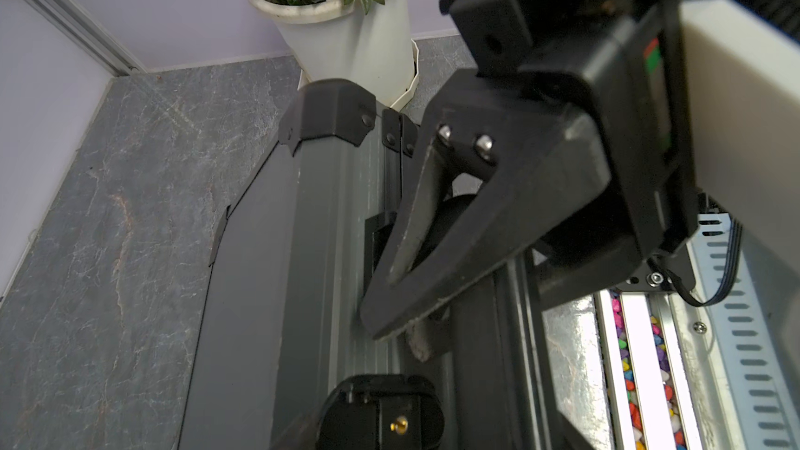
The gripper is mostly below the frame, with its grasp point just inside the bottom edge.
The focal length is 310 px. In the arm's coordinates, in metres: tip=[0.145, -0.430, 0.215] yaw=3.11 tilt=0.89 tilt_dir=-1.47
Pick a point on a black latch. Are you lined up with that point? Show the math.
Black latch: pixel (380, 430)
Spot straight below the gripper: (461, 409)
Offset right in the image ≈ -0.013 m
Offset up in the image ≈ 0.000 m
Image right, in the arm's axes = (cos(yaw), sin(yaw)) = (cos(3.11), sin(3.11)) = (-1.000, 0.032)
Image up, in the arm's axes = (-sin(yaw), cos(yaw)) = (-0.032, -1.000)
Move = offset right × image right + offset up × image up = -0.013 × (-1.000, 0.032) + 0.000 × (-0.032, -1.000) = (0.013, 0.000) m
Target = tip + move = (0.145, -0.430) + (0.013, 0.000) = (0.158, -0.430) m
Length of the move = √(0.013² + 0.000²) = 0.013 m
Lined up (within 0.02 m)? 0.013 < 0.02, so yes
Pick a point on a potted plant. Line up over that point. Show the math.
Potted plant: pixel (349, 43)
Spot straight below the gripper: (461, 409)
Offset right in the image ≈ -0.085 m
Offset up in the image ≈ 0.302 m
Image right, in the arm's axes = (cos(yaw), sin(yaw)) = (cos(3.11), sin(3.11)) = (-1.000, 0.032)
Image up, in the arm's axes = (-sin(yaw), cos(yaw)) = (-0.032, -1.000)
Move = offset right × image right + offset up × image up = -0.085 × (-1.000, 0.032) + 0.302 × (-0.032, -1.000) = (0.075, -0.305) m
Target = tip + move = (0.145, -0.430) + (0.075, -0.305) = (0.220, -0.735) m
Length of the move = √(0.075² + (-0.305)²) = 0.314 m
Already lined up (within 0.02 m)? 0.314 ≥ 0.02, so no
